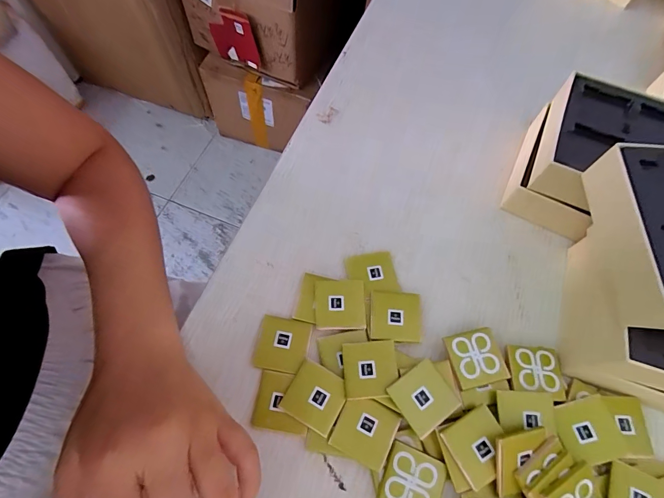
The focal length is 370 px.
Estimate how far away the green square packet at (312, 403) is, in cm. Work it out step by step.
Edges: (331, 371), (301, 423)
Real size ≈ 3.9 cm
Size in pixels = √((331 - 301)² + (423 - 371)²) = 60 px
Depth = focal length · real size / size in pixels = 370 · 3.9 / 60 = 24.1 cm
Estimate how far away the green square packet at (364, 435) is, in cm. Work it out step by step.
Edges: (378, 403), (351, 459)
Real size ≈ 4.0 cm
Size in pixels = √((378 - 351)² + (459 - 403)²) = 62 px
Depth = focal length · real size / size in pixels = 370 · 4.0 / 62 = 23.9 cm
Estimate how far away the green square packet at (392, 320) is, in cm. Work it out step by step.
Edges: (369, 317), (422, 317)
Real size ≈ 3.8 cm
Size in pixels = 422 - 369 = 53 px
Depth = focal length · real size / size in pixels = 370 · 3.8 / 53 = 26.5 cm
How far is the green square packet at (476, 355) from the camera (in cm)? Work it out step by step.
Edges: (467, 331), (485, 385)
Real size ≈ 3.9 cm
Size in pixels = √((485 - 467)² + (385 - 331)²) = 57 px
Depth = focal length · real size / size in pixels = 370 · 3.9 / 57 = 25.3 cm
